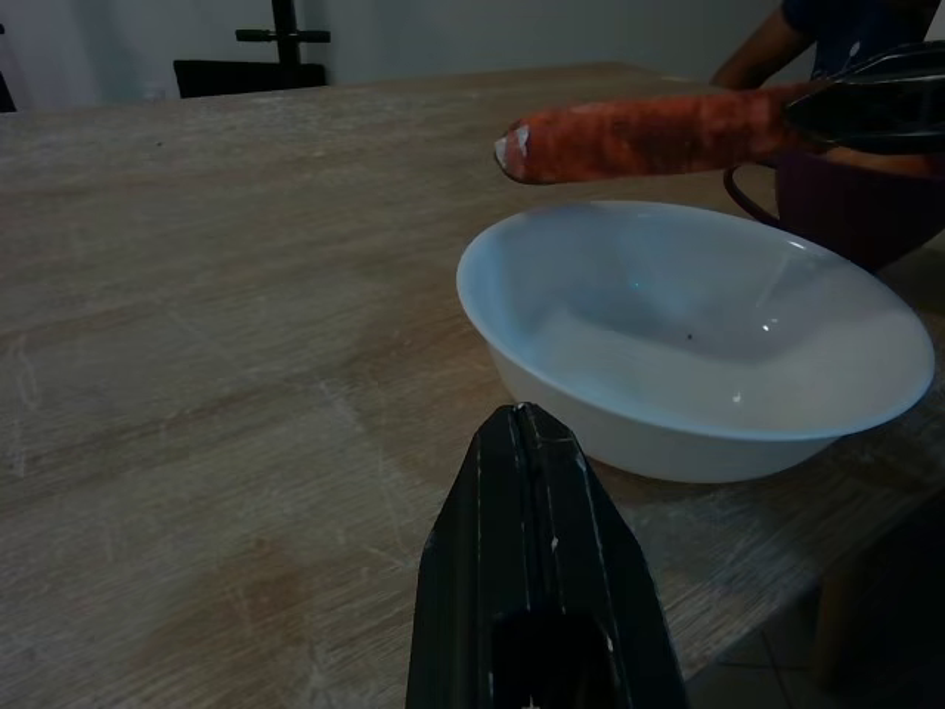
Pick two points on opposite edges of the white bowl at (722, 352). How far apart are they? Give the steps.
Actual size ≈ 14.1 cm
Edge pixels: (461, 300), (923, 392)
Size in pixels = √((923 - 461)² + (392 - 300)²) = 471 px
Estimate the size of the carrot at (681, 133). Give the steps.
Actual size ≈ 10.8 cm
Edge pixels: (496, 151), (784, 124)
Size in pixels = √((784 - 496)² + (151 - 124)²) = 289 px
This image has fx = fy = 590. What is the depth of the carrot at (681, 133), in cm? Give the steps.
Distance = focal length × actual size / size in pixels = 590 × 10.8 / 289 = 22.0 cm
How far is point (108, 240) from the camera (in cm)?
33.0
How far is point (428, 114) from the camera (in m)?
0.57
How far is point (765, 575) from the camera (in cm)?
17.2
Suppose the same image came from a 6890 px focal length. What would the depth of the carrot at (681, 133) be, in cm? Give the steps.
Distance = focal length × actual size / size in pixels = 6890 × 10.8 / 289 = 257.5 cm
